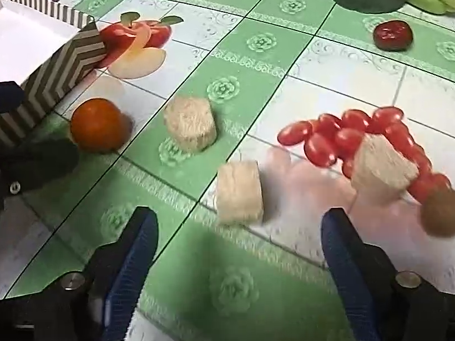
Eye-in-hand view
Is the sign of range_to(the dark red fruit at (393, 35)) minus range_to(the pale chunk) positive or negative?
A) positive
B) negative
A
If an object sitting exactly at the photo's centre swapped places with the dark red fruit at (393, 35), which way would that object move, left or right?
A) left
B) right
B
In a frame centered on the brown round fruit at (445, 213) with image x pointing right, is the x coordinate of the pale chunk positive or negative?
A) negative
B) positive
A
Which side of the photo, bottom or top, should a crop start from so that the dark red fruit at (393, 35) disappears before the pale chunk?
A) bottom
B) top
B
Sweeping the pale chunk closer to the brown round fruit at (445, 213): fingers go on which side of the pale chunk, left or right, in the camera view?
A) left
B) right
A
